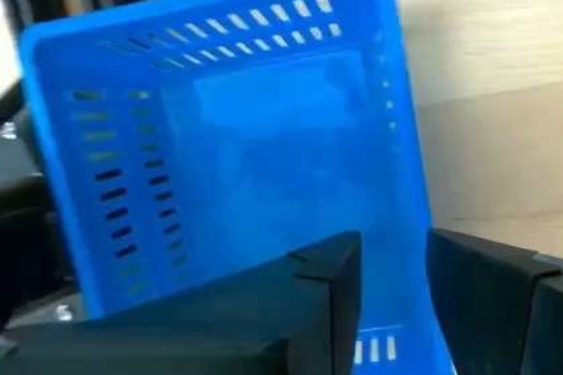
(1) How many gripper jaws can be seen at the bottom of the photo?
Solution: Two gripper jaws can be seen.
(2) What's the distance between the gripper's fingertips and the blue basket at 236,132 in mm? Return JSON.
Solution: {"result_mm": 120}
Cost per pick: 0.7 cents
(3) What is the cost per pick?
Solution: The cost per pick is 0.7 cents.
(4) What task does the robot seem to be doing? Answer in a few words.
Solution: Possibly reaching over a container
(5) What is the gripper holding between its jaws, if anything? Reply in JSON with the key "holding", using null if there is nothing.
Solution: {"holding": null}
